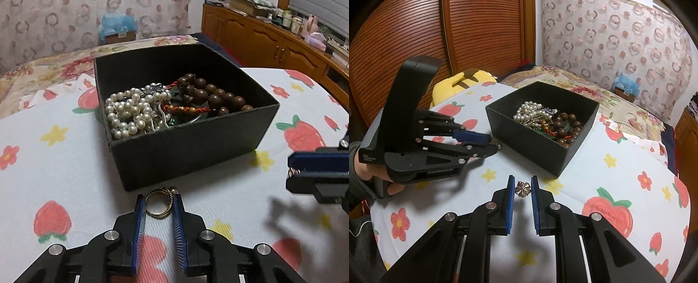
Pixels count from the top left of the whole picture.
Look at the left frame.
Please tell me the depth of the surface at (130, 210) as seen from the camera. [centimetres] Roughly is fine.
12

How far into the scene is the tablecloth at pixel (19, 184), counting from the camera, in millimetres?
124

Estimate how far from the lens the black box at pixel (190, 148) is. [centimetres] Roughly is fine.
12

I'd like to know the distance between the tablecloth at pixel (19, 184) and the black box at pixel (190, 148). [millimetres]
159

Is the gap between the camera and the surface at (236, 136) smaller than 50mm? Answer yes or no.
no

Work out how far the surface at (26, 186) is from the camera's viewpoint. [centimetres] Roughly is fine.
12

